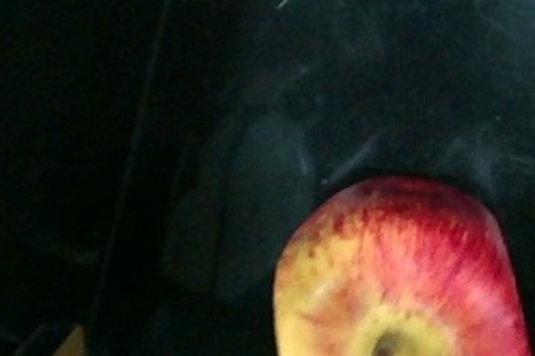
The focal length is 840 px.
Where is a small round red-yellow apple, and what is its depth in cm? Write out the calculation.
Position in the image: (404, 350)
Edges: (276, 344), (518, 300)
Size in the image = sqrt((518 - 276)^2 + (344 - 300)^2) = 246 px
Real size: about 6.1 cm
Depth = focal length * real size / size in the image = 840 * 6.1 / 246 = 20.8 cm
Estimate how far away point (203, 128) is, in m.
0.27
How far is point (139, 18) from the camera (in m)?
0.25
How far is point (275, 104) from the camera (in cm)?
26.7
